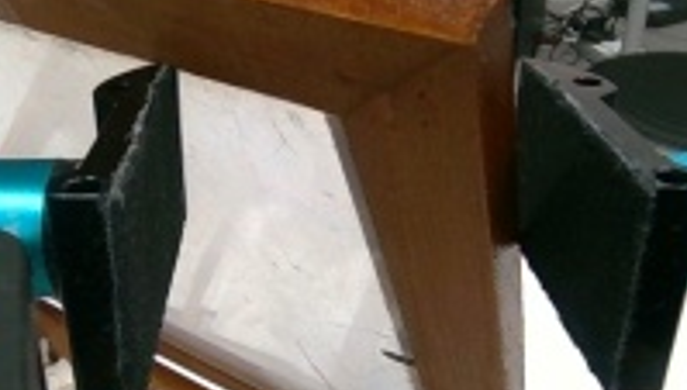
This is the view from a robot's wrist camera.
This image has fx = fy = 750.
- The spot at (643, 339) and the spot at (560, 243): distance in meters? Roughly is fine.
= 0.02
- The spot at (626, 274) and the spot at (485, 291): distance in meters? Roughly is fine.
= 0.03
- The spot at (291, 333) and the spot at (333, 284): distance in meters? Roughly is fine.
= 0.04
